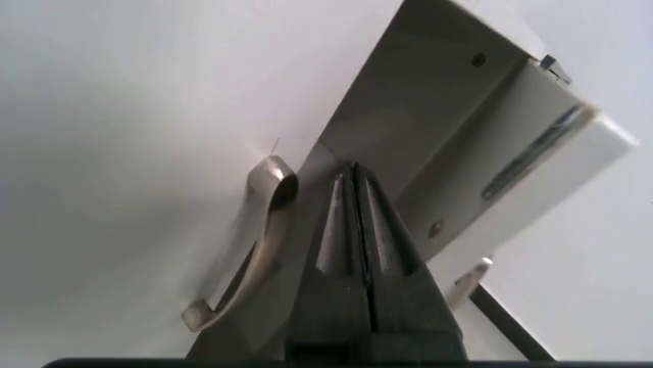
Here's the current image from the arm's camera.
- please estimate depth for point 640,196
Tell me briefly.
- That's 64.6 cm.
